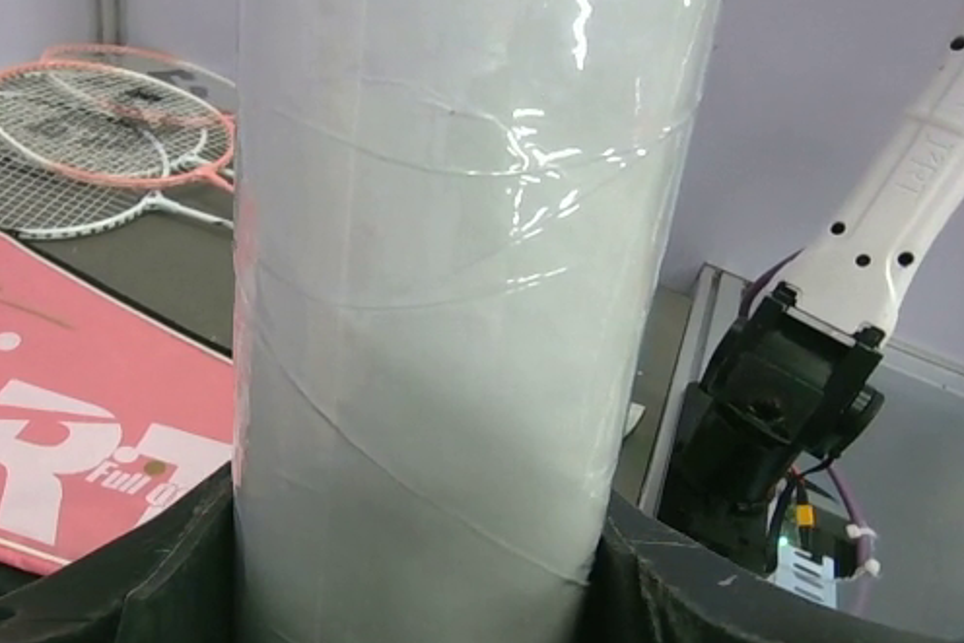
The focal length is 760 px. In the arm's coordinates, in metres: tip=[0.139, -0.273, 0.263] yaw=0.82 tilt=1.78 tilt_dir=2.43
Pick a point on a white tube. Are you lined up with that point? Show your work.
White tube: pixel (428, 395)
Spot straight below the gripper: below the picture
Gap right in the picture ~ -0.006 m
Gap up in the picture ~ -0.043 m, ignoring height (the point only appears above the landing spot because of the viewpoint)
Picture right, in the arm's axes = (cos(yaw), sin(yaw)) = (cos(0.82), sin(0.82)) = (0.682, 0.731)
Picture up, in the arm's axes = (-sin(yaw), cos(yaw)) = (-0.731, 0.682)
Move = gap right * picture right + gap up * picture up = -0.006 * (0.682, 0.731) + (-0.043) * (-0.731, 0.682) = (0.027, -0.034) m
Goal = tip + move = (0.139, -0.273) + (0.027, -0.034) = (0.166, -0.307) m
Length of the move = sqrt(0.027**2 + (-0.034)**2) = 0.043 m
Lined up (within 0.02 m)? 0.043 >= 0.02, so no
